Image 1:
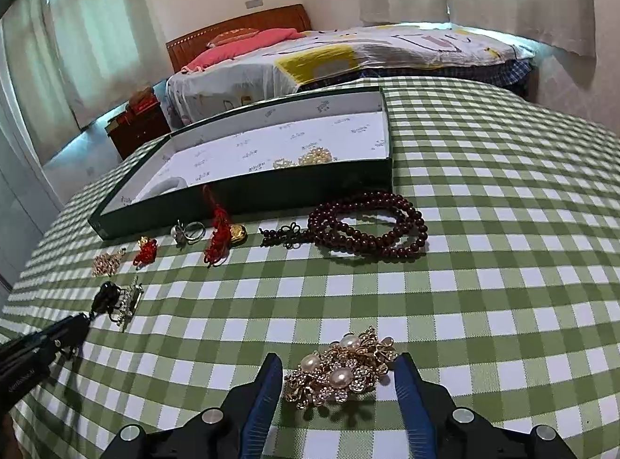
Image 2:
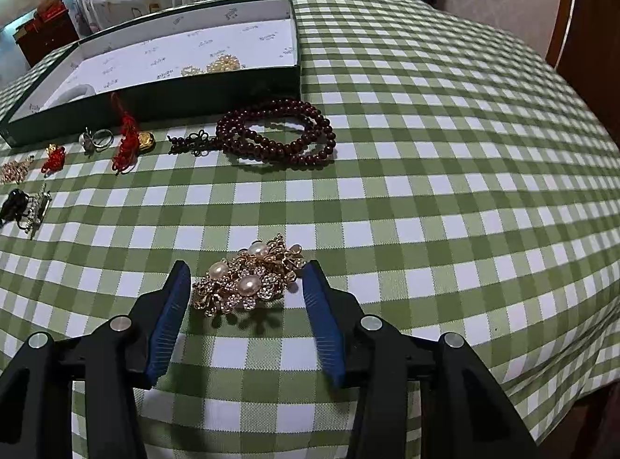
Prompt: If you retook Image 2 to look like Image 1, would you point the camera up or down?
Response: Up.

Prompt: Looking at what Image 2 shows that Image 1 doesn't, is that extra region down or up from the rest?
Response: Down.

